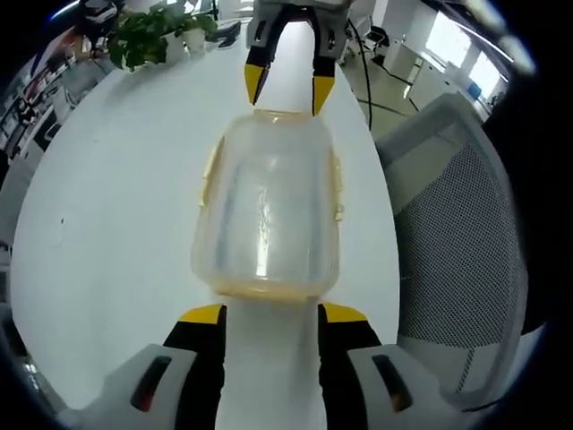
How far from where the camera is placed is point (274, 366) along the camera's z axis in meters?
0.158

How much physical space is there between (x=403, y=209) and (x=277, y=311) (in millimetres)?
245

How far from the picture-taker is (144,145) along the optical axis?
262mm

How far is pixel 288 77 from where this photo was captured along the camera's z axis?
361 mm

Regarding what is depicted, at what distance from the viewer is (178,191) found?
0.230 m

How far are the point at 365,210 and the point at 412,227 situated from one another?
0.093 metres

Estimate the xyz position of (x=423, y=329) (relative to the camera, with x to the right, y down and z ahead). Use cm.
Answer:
(19.5, 15.1, 16.7)

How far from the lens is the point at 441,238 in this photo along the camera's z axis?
0.190 metres

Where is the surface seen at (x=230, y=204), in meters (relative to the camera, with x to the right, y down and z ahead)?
(-0.056, -0.015, 0.211)

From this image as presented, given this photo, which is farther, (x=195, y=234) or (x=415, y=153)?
(x=415, y=153)

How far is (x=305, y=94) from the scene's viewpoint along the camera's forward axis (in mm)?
332

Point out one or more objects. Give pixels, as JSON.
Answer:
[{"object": "grey mesh office chair", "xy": [457, 224]}, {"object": "potted plant", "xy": [148, 36]}, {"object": "white table", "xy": [115, 224]}, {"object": "clear plastic food container", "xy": [267, 210]}]

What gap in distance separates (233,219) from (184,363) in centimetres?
16.5

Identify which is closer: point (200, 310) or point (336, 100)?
point (200, 310)

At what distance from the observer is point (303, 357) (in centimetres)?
16.4

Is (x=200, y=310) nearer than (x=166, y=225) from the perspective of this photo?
Yes

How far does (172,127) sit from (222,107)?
100 millimetres

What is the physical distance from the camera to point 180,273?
19.1 centimetres
